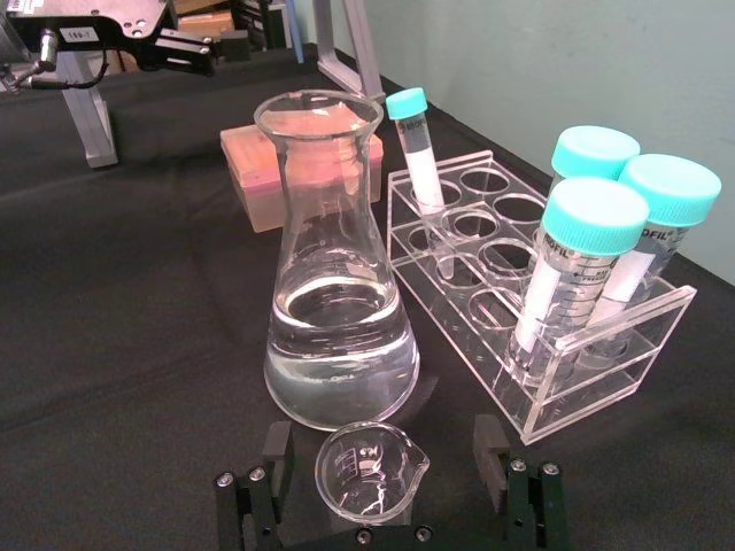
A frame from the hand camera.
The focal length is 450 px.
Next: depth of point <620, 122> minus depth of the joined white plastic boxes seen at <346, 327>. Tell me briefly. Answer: I don't see any joined white plastic boxes in this image.
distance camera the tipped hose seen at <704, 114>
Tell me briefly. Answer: I don't see any tipped hose in this image.
